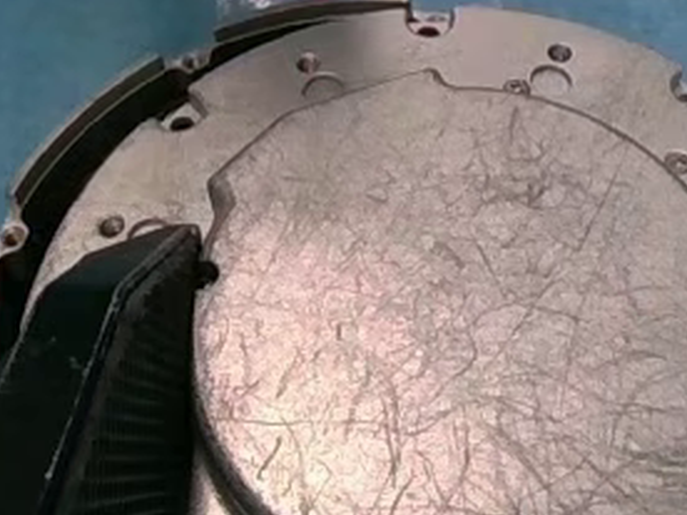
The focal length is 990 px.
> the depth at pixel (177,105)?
Estimated at 12.8cm.
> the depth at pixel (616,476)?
Estimated at 8.5cm.
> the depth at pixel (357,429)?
Estimated at 8.9cm.
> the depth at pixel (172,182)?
Estimated at 11.0cm.
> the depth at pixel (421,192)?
Estimated at 10.2cm.
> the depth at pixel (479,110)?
Estimated at 10.7cm.
